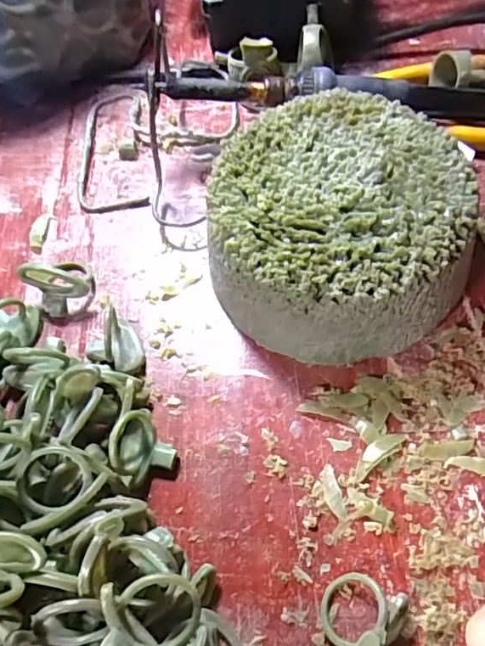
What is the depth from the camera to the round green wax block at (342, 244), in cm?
21.0
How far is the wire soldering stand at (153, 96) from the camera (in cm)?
24.6
